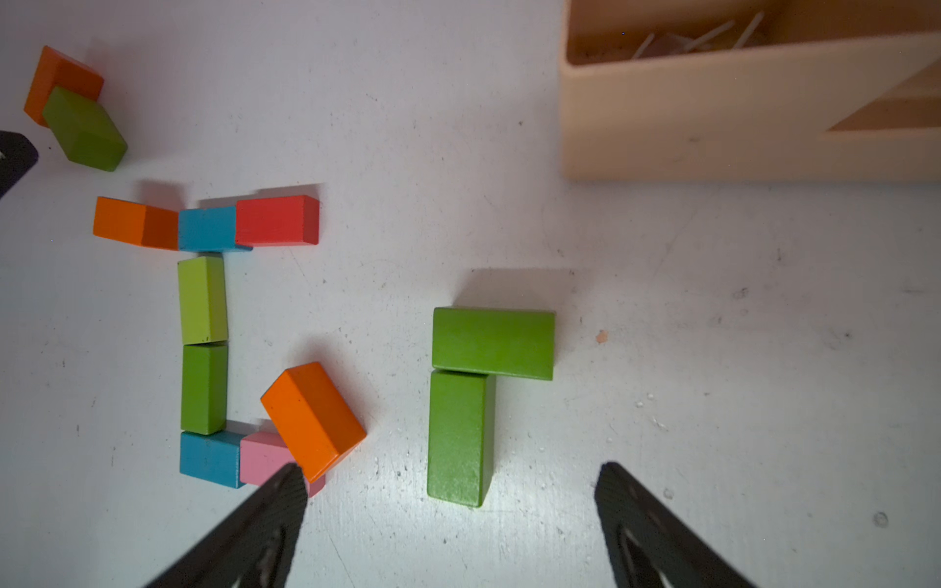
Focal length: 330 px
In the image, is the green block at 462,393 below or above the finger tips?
Above.
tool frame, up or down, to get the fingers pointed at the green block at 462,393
Down.
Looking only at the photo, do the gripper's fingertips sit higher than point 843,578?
Yes.
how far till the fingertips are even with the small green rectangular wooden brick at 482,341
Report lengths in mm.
Approx. 73 millimeters.
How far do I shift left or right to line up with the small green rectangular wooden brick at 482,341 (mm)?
Right 12 millimeters.
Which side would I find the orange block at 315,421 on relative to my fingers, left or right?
Left.
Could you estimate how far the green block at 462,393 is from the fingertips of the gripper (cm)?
Approx. 7.2 centimeters.
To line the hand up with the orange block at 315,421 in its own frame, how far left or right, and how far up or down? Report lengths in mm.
Left 84 millimeters, then down 63 millimeters.
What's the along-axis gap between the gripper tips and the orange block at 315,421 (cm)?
Approx. 8.0 centimeters.
